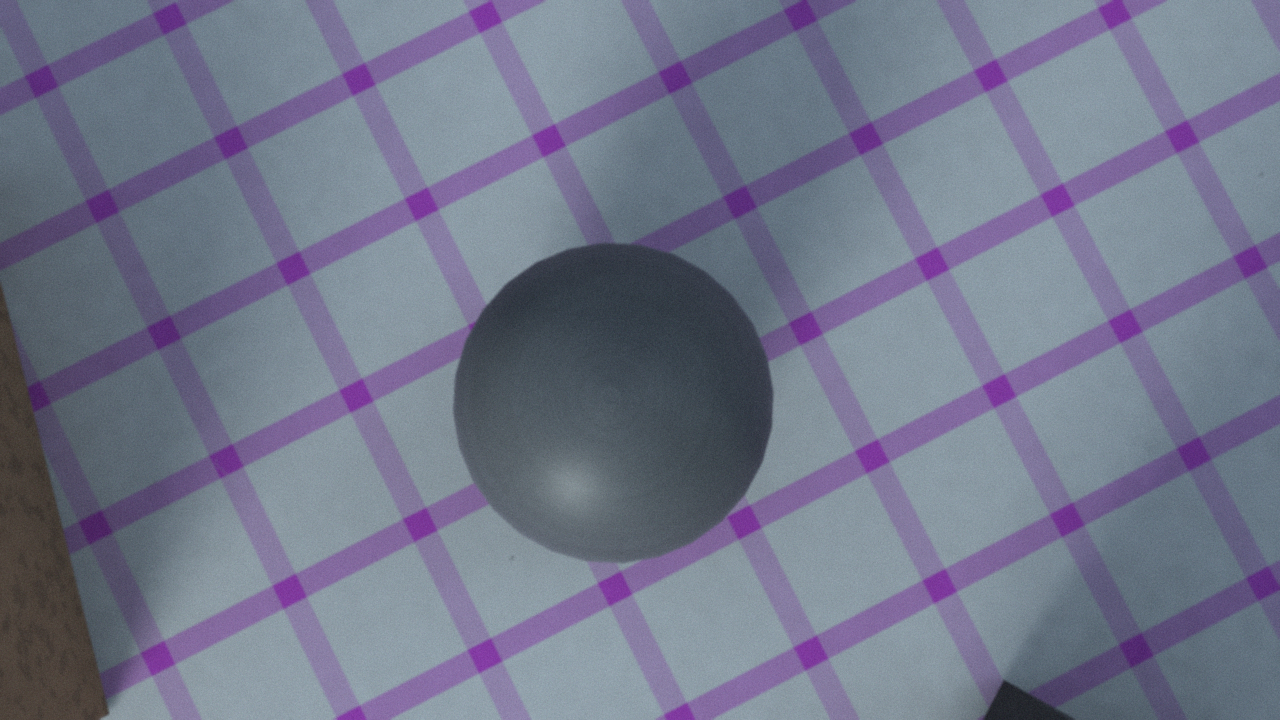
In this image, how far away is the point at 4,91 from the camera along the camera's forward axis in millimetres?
264

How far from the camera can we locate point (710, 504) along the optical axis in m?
0.215

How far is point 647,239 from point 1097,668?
12.4 cm

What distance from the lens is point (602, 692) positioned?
0.256 m

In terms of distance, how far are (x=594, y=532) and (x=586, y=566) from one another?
0.047 meters

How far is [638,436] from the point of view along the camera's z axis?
204mm

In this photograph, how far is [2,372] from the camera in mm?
250

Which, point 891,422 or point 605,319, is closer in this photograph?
point 605,319

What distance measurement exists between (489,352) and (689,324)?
3.3cm

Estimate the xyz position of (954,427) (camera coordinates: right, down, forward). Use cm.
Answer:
(6.3, 1.4, 26.0)

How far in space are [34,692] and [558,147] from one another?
0.140 m

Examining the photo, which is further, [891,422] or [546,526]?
[891,422]

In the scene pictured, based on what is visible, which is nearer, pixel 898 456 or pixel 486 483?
pixel 486 483

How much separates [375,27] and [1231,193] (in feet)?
0.583

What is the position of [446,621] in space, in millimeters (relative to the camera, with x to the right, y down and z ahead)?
(-38, 52, 257)

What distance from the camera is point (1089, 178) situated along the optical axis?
0.264 m

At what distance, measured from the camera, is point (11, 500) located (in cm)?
23.9

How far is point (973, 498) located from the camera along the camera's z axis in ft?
0.850

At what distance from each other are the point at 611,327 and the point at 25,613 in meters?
0.120

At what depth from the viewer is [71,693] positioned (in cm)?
24.1

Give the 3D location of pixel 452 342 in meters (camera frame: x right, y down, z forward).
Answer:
(-0.038, -0.004, 0.261)
